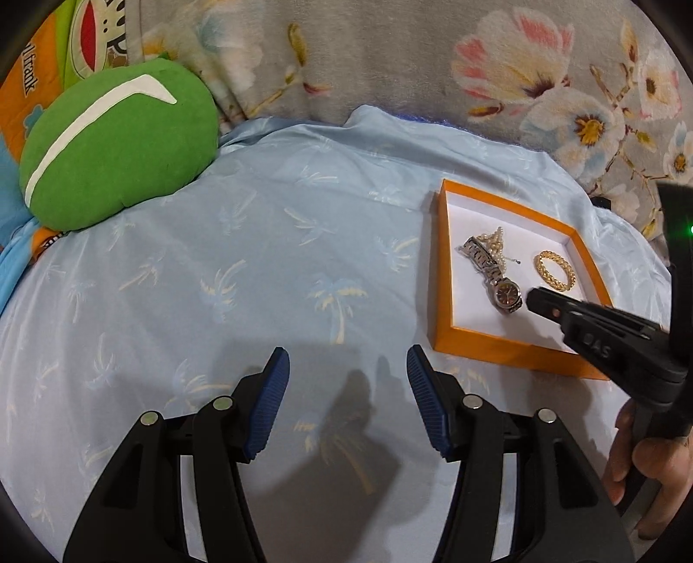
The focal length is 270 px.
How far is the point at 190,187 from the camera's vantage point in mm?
260

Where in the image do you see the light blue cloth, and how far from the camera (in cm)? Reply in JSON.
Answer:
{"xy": [260, 243], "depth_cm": 21.5}

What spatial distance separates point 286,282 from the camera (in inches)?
7.57

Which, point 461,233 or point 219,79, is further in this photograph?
point 219,79

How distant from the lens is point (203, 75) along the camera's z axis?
0.290 metres

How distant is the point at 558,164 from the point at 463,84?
221 mm

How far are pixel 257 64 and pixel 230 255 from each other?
0.313 metres

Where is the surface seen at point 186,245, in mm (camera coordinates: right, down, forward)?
(-144, -32, 208)

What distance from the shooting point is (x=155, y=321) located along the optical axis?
157 millimetres

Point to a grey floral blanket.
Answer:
(433, 56)

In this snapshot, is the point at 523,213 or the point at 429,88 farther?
the point at 429,88

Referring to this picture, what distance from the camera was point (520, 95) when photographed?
0.256m

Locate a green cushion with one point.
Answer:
(117, 147)

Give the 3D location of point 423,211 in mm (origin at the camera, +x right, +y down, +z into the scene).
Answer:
(84, -76, 277)

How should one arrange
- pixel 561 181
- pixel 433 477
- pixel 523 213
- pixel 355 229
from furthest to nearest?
pixel 561 181
pixel 523 213
pixel 355 229
pixel 433 477

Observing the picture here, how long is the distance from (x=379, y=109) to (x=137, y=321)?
376mm

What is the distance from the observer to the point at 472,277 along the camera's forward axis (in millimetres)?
218

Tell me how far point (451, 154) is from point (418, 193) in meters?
0.078

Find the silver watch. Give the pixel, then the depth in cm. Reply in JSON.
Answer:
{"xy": [498, 286], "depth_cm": 20.4}

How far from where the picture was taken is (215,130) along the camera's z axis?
326mm

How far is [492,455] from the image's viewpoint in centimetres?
5.0
